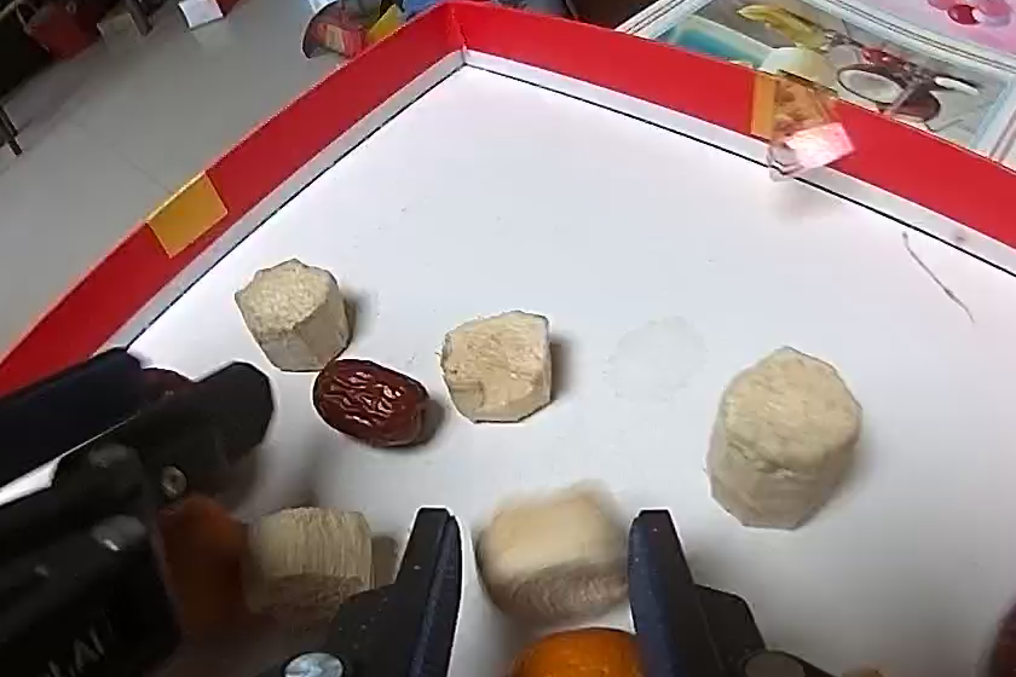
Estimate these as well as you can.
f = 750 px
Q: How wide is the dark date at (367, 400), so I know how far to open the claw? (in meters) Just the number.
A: 0.017
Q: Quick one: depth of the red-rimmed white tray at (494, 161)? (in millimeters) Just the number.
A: 231
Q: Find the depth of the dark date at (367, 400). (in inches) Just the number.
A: 6.2
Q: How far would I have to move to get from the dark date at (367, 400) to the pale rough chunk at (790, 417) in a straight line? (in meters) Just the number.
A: 0.088
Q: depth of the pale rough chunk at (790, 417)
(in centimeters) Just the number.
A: 12.7
